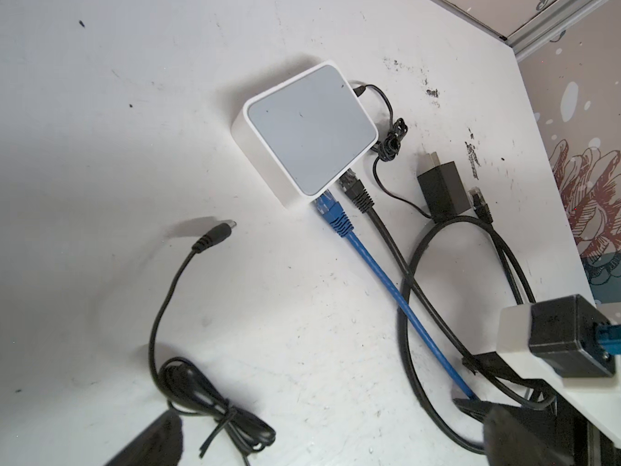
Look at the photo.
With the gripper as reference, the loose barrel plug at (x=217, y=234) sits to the left.
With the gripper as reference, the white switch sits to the left.
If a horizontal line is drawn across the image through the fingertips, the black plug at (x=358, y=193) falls above it.
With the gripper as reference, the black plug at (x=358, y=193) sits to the right.
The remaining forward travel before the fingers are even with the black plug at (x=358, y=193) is 176 millimeters.
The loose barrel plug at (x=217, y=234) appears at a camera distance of 169 millimeters.
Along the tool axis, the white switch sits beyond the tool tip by 164 millimeters.
